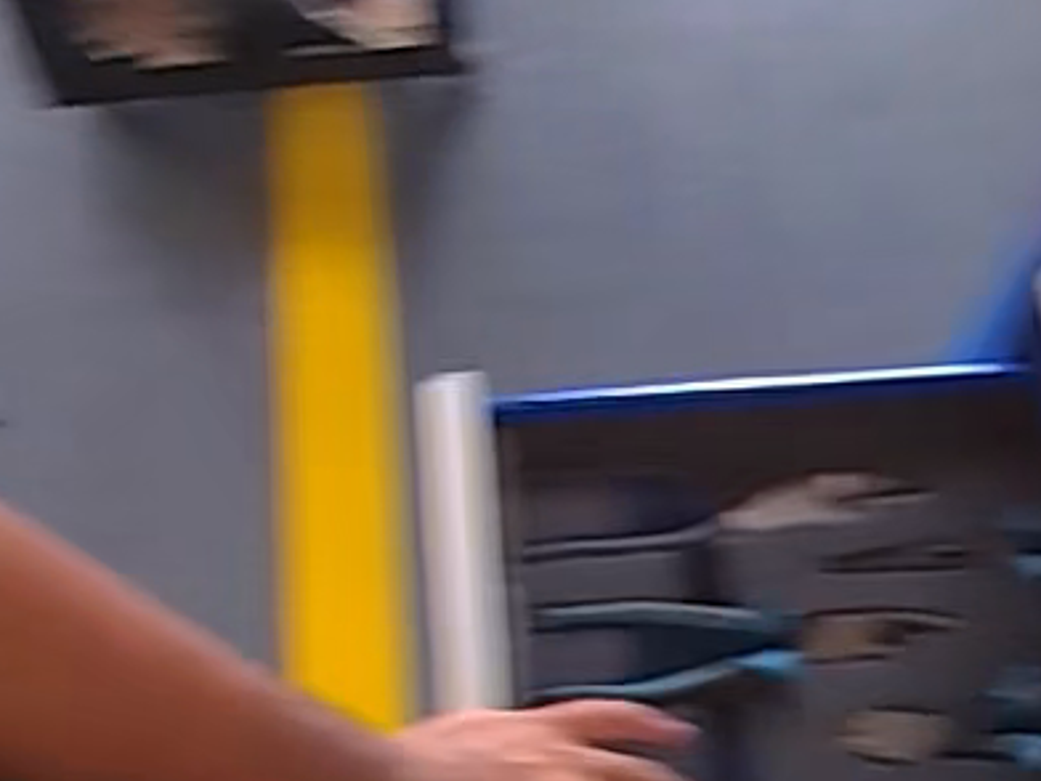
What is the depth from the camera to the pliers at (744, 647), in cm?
69.2
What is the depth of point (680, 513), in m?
0.72
